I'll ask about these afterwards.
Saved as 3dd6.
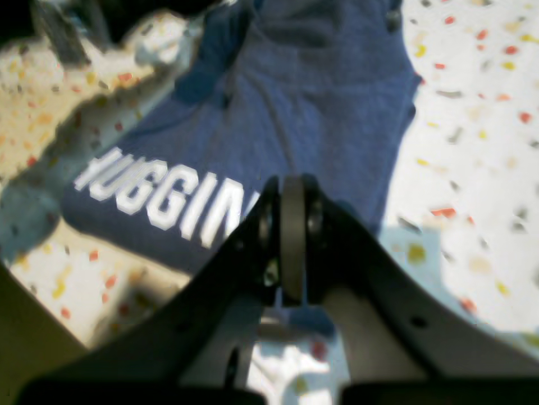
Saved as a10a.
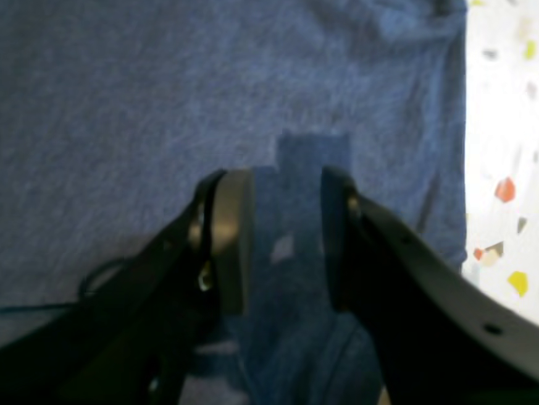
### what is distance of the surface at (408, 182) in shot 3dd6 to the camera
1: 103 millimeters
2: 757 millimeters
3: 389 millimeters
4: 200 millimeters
4: 200 millimeters

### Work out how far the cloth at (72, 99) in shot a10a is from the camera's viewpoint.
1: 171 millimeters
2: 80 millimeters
1: 171 millimeters

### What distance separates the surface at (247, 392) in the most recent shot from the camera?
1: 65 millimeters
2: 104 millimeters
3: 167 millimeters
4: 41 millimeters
3: 167 millimeters

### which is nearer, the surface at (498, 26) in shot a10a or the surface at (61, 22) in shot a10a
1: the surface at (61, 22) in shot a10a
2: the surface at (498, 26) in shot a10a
1: the surface at (61, 22) in shot a10a

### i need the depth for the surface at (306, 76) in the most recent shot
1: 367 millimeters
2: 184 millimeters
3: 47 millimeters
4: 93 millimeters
2: 184 millimeters

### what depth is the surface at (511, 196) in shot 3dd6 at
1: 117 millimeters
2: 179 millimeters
2: 179 millimeters

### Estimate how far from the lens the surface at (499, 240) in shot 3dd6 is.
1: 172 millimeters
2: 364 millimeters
1: 172 millimeters

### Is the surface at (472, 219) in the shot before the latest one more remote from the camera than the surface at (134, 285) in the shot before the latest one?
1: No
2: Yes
1: No

